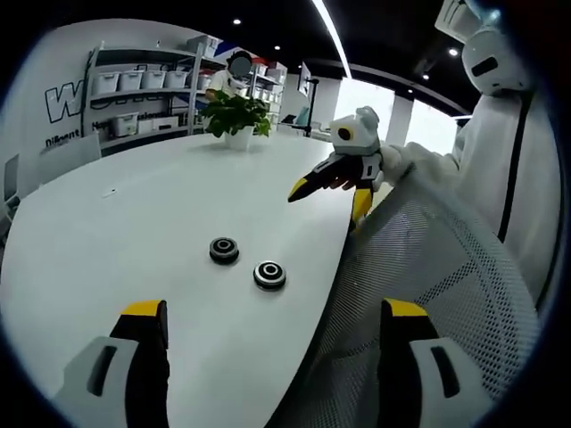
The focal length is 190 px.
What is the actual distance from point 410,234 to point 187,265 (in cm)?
32.3

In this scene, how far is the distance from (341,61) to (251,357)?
561.3cm

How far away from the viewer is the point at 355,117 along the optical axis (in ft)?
0.829

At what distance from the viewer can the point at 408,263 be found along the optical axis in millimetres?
192

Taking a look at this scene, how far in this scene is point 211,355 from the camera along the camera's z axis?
0.147 meters

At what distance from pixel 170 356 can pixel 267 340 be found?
0.110m

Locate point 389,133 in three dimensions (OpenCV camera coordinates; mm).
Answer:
(3099, -2484, 4500)

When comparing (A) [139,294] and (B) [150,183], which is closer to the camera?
(A) [139,294]

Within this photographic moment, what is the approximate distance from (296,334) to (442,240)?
20.1cm

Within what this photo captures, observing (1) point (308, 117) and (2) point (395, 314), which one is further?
(1) point (308, 117)

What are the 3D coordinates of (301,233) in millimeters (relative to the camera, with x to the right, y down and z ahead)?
(33, 29, 360)

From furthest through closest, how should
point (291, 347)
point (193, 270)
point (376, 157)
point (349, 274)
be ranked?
point (349, 274) > point (376, 157) > point (193, 270) > point (291, 347)

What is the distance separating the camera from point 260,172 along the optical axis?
0.640 m

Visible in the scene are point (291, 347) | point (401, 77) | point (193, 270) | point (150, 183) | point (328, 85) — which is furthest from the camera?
point (328, 85)

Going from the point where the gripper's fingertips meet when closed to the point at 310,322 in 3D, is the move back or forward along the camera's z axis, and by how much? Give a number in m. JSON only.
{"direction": "forward", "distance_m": 0.086}

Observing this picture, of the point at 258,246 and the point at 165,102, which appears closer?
the point at 258,246

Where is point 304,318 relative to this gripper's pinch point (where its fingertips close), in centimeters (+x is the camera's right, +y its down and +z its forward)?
(2.2, 6.4, 9.0)

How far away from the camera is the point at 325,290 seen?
24.8 centimetres

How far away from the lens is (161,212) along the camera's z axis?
0.345 meters

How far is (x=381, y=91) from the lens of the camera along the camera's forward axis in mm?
4045

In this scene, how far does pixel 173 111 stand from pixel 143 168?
7.940 feet

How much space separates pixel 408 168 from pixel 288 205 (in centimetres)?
28.4

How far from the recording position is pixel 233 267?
26.0cm

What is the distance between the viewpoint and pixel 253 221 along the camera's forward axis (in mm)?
372

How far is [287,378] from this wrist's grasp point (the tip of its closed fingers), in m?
0.104

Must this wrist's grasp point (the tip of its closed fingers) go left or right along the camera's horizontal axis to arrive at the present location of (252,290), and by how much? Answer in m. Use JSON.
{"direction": "left", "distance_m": 0.044}

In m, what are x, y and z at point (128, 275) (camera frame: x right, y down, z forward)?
(-0.230, 0.084, 0.198)
